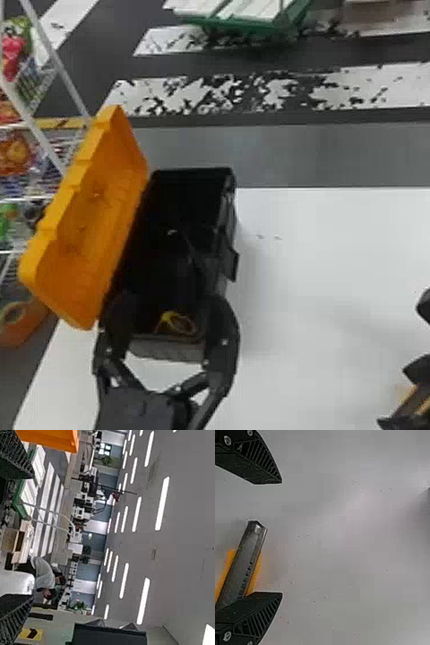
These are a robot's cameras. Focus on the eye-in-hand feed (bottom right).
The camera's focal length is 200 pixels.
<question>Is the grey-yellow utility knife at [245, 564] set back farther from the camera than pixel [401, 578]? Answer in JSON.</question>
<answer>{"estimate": false}</answer>
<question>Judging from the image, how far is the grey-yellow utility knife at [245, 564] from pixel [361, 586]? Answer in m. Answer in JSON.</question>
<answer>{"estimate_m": 0.125}</answer>
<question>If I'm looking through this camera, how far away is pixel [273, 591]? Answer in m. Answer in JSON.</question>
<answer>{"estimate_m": 0.199}</answer>
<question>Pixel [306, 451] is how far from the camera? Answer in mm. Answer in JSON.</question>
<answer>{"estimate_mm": 271}</answer>
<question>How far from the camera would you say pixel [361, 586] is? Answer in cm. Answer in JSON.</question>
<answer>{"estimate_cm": 22.6}</answer>
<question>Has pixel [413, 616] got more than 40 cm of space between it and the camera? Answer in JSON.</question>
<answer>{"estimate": false}</answer>
